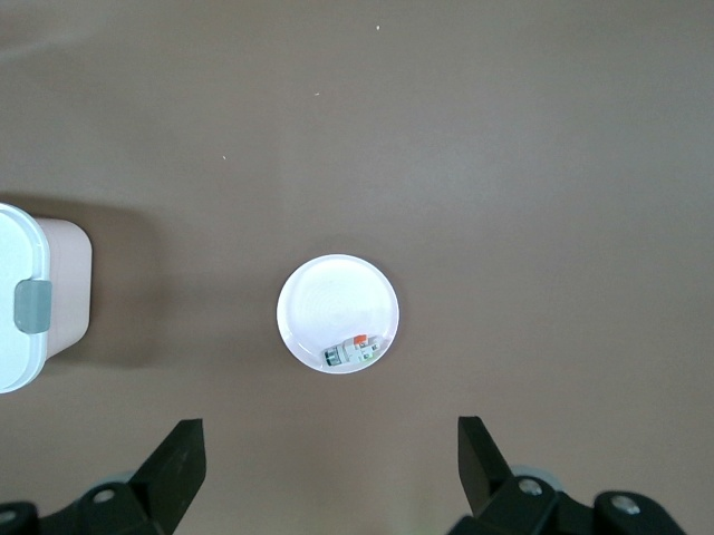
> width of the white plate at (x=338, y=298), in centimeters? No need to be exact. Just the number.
18
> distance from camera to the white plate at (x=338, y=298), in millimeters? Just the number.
665
